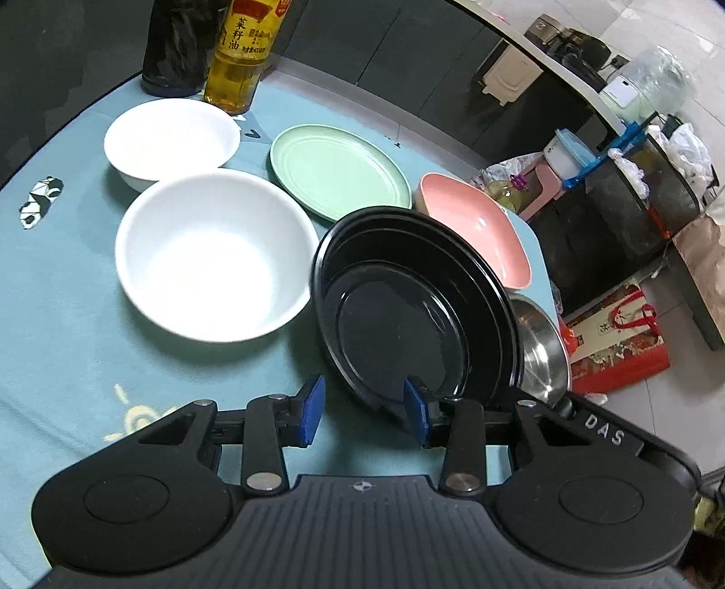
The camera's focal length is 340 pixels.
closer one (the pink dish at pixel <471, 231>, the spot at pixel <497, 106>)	The pink dish at pixel <471, 231>
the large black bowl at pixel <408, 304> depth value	26.1cm
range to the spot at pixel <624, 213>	71.2cm
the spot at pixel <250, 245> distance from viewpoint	21.3cm
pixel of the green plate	<338, 172>
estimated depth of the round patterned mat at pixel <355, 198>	Can't see any round patterned mat
